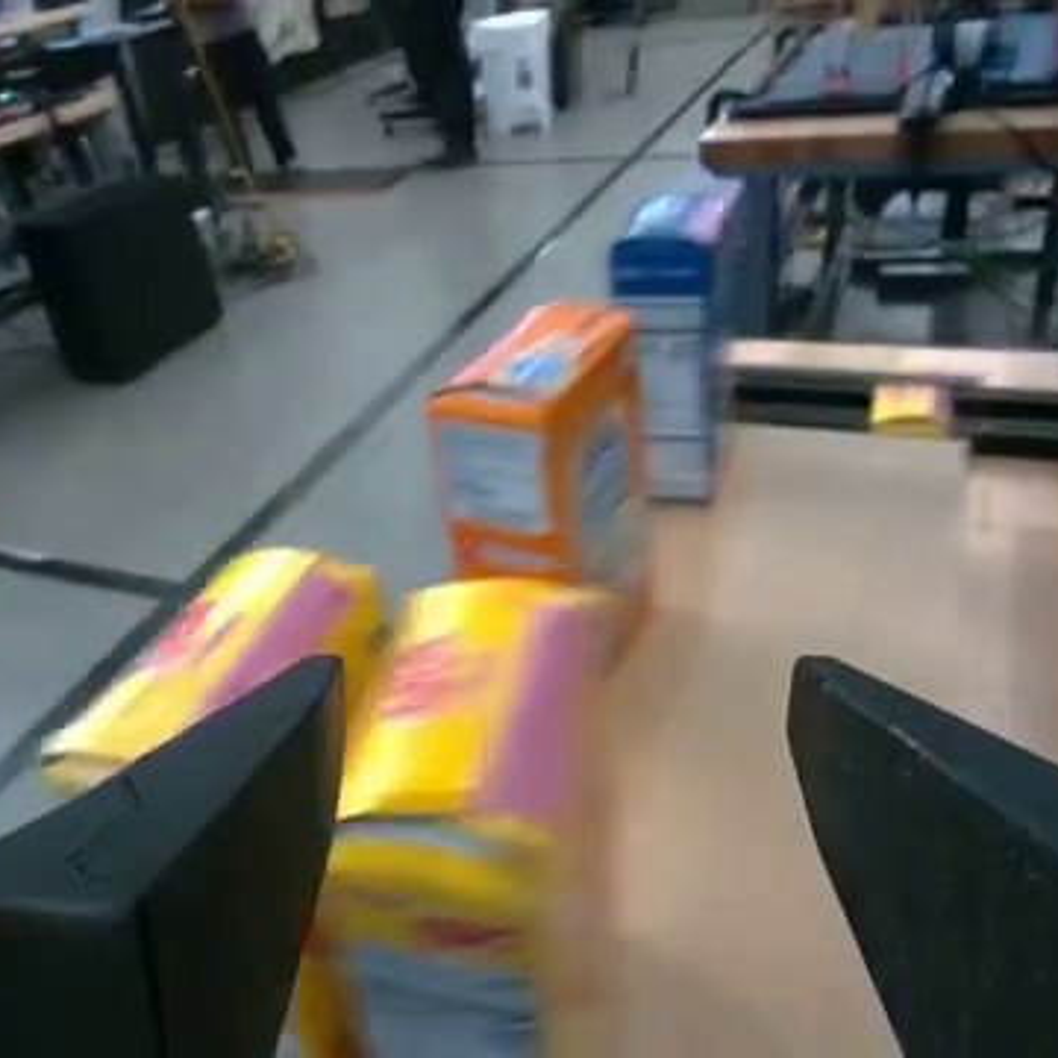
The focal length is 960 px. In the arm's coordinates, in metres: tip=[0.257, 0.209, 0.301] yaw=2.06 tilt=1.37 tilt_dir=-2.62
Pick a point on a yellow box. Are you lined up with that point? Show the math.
Yellow box: pixel (465, 883)
Going straight down, the gripper lands: below the picture
Offset right in the picture: about -0.023 m
Offset up in the picture: about 0.016 m
Picture right, in the arm's axes = (cos(yaw), sin(yaw)) = (cos(2.06), sin(2.06)) = (-0.470, 0.883)
Picture up, in the arm's axes = (-sin(yaw), cos(yaw)) = (-0.883, -0.470)
Move = offset right * picture right + offset up * picture up = -0.023 * (-0.470, 0.883) + 0.016 * (-0.883, -0.470) = (-0.003, -0.028) m
Goal = tip + move = (0.257, 0.209) + (-0.003, -0.028) = (0.254, 0.181) m
Distance to move = sqrt((-0.003)^2 + (-0.028)^2) = 0.028 m
Lined up (within 0.02 m)? 0.028 >= 0.02, so no
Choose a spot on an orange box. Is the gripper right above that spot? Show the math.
Orange box: pixel (536, 415)
Going straight down, the gripper lands: below the picture
Offset right in the picture: about -0.006 m
Offset up in the picture: about 0.165 m
Picture right, in the arm's axes = (cos(yaw), sin(yaw)) = (cos(2.06), sin(2.06)) = (-0.470, 0.883)
Picture up, in the arm's axes = (-sin(yaw), cos(yaw)) = (-0.883, -0.470)
Move = offset right * picture right + offset up * picture up = -0.006 * (-0.470, 0.883) + 0.165 * (-0.883, -0.470) = (-0.143, -0.083) m
Goal = tip + move = (0.257, 0.209) + (-0.143, -0.083) = (0.114, 0.126) m
Distance to move = sqrt((-0.143)^2 + (-0.083)^2) = 0.165 m
Lined up (within 0.02 m)? 0.165 >= 0.02, so no
